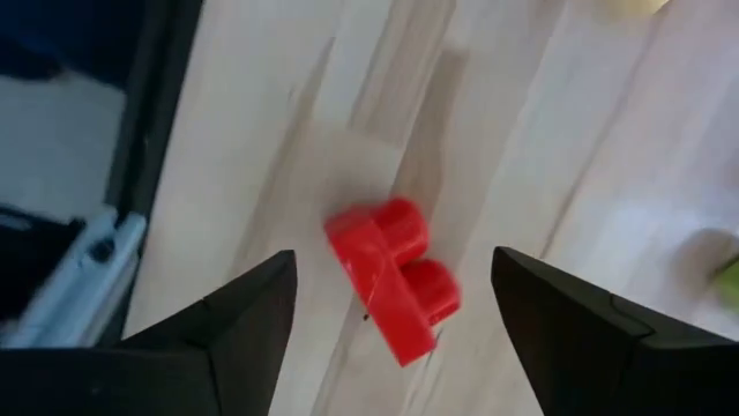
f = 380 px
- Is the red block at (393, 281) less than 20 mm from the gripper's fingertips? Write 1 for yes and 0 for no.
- 0
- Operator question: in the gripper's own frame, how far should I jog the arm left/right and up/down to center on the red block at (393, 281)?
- left 1 mm, then down 22 mm
